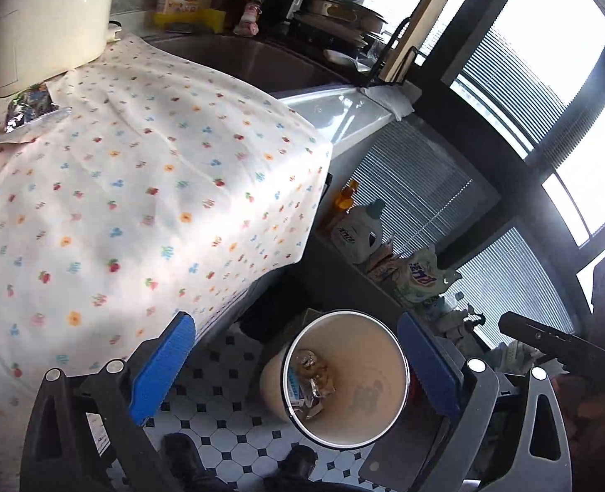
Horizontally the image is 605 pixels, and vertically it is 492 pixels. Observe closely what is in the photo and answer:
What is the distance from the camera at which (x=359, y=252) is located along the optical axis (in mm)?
884

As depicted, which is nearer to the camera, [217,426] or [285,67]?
[285,67]

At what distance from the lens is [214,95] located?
214mm

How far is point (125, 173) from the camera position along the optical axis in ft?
0.460

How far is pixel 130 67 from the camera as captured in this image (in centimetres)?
20.6

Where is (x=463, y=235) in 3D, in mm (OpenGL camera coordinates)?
(548, 34, -749)

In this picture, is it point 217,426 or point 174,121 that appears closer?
point 174,121

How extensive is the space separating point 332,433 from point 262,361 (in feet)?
2.146

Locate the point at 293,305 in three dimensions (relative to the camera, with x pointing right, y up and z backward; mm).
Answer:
(-39, -275, -1155)

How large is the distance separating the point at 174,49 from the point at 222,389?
1080 mm

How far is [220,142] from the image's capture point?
0.609 ft

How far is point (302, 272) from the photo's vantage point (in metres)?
1.105

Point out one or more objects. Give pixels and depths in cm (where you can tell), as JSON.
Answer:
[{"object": "white bin", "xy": [357, 416], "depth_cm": 41.9}, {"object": "flowered tablecloth", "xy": [129, 191], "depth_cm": 13.4}, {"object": "foil wrapper", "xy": [29, 108]}]

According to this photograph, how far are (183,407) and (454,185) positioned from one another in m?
1.217

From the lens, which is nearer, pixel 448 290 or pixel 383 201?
pixel 383 201

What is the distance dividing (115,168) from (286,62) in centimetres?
48.7

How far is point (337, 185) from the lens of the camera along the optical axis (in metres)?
0.621

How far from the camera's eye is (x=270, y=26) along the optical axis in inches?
18.28
